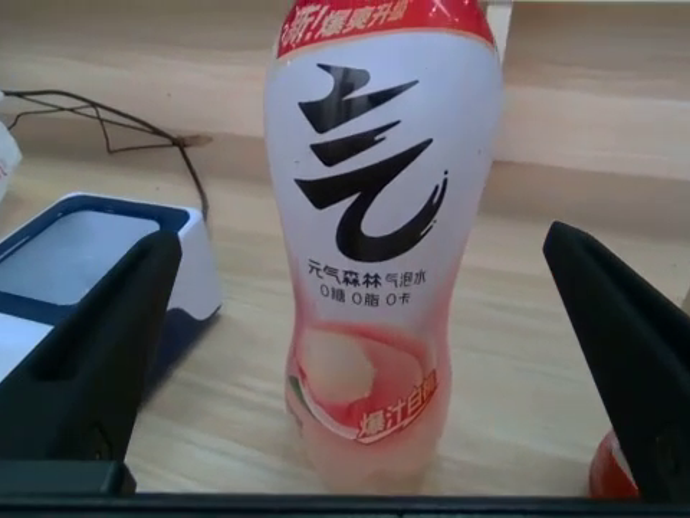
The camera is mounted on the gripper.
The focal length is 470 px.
Question: i need the depth for the spot at pixel column 525, row 340
Answer: 269 mm.

Question: i need the depth for the spot at pixel column 500, row 402
Answer: 232 mm.

Question: i need the depth for the spot at pixel column 442, row 252
Answer: 130 mm.

Question: i need the depth for the spot at pixel column 312, row 140
Answer: 108 mm.

Question: i need the depth for the spot at pixel column 187, row 397
Answer: 233 mm.

Question: i need the depth for the spot at pixel column 684, row 356
Answer: 83 mm.

Question: What's the z-distance of the spot at pixel column 141, row 215 from the camera?
Answer: 252 mm.

Question: Estimate, in the real 3D scene, the distance from the spot at pixel column 141, row 215 to the spot at pixel column 312, row 140.
Answer: 176 mm.

